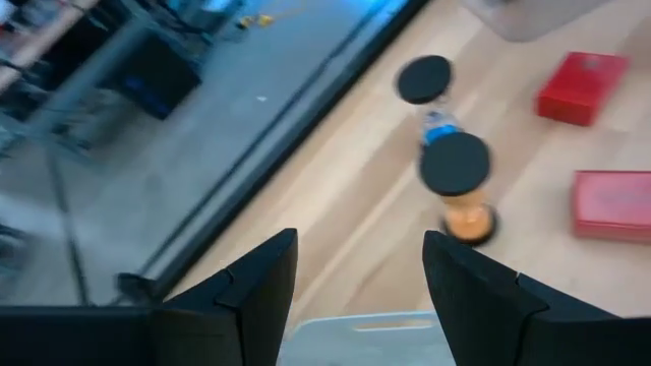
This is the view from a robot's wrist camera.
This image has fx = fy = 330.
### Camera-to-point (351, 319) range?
21.1 cm.

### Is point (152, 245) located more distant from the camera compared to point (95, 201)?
No.

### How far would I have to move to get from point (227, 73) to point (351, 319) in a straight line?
256.0 cm.

